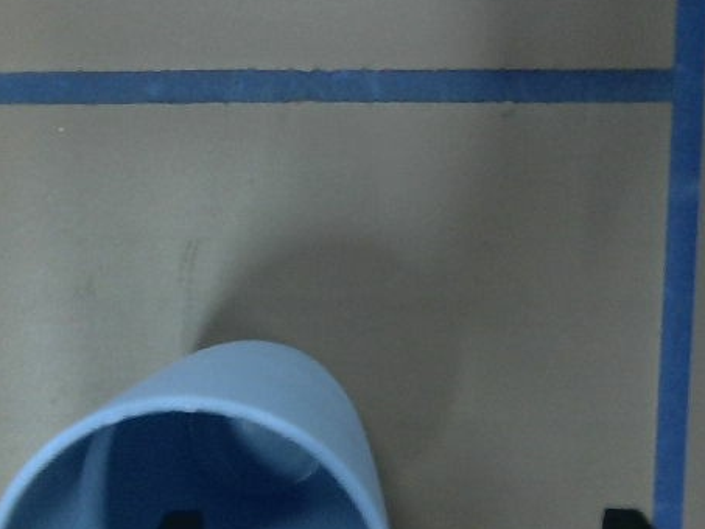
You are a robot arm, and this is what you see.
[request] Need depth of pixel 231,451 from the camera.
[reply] 9.1 inches
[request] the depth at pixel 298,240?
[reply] 9.0 inches
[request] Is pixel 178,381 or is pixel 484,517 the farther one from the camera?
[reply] Pixel 484,517
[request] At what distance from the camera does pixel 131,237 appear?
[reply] 9.0 inches
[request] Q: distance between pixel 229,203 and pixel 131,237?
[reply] 1.3 inches
